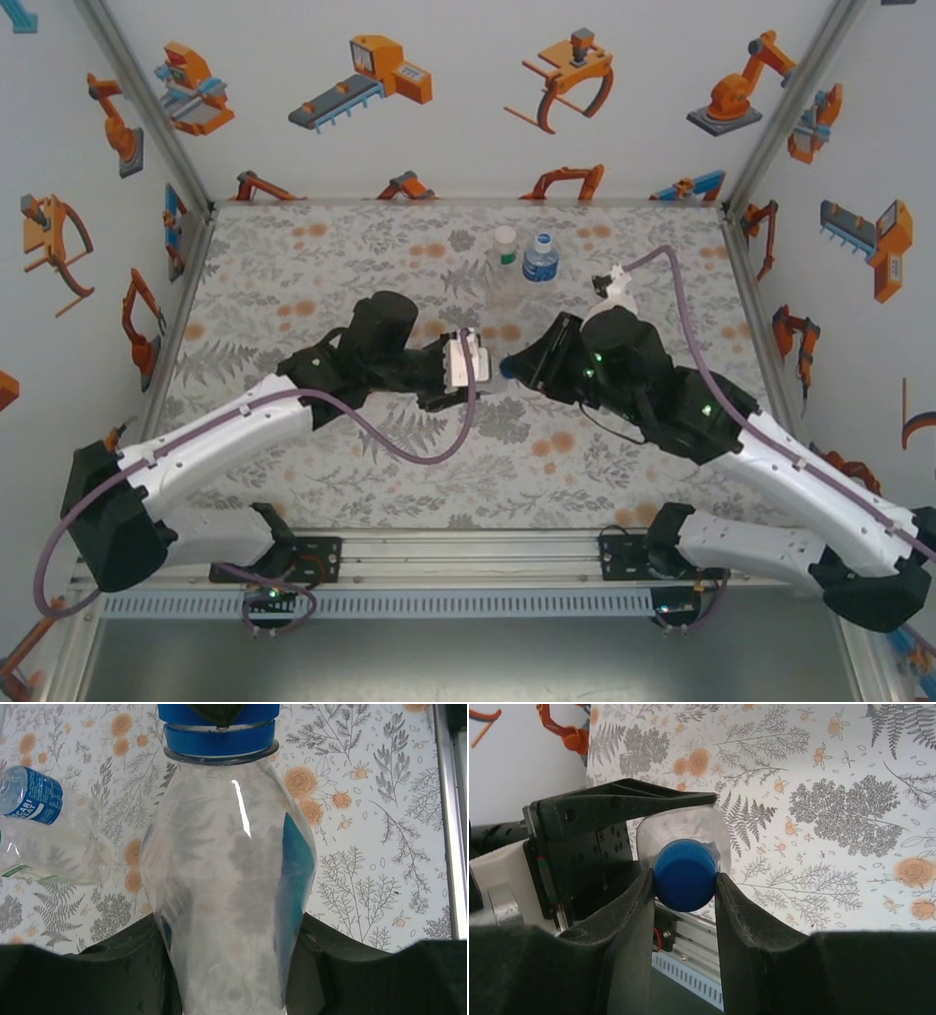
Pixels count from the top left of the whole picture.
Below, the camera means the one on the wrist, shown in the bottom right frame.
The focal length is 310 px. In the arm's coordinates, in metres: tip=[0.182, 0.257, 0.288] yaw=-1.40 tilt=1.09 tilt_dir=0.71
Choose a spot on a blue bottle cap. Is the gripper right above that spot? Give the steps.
Blue bottle cap: at (684, 875)
Spot straight below the gripper: (686, 878)
Offset right in the image ~ 0.010 m
Offset up in the image ~ 0.002 m
Image right, in the arm's axes = (cos(yaw), sin(yaw)) = (cos(-1.40), sin(-1.40)) = (0.170, -0.985)
Image up, in the arm's axes = (-sin(yaw), cos(yaw)) = (0.985, 0.170)
Move = offset right * image right + offset up * image up = 0.010 * (0.170, -0.985) + 0.002 * (0.985, 0.170) = (0.004, -0.010) m
Goal = tip + move = (0.182, 0.257) + (0.004, -0.010) = (0.186, 0.247) m
Distance to move = sqrt(0.004**2 + (-0.010)**2) = 0.011 m
Lined up (within 0.02 m)? 0.011 < 0.02, so yes
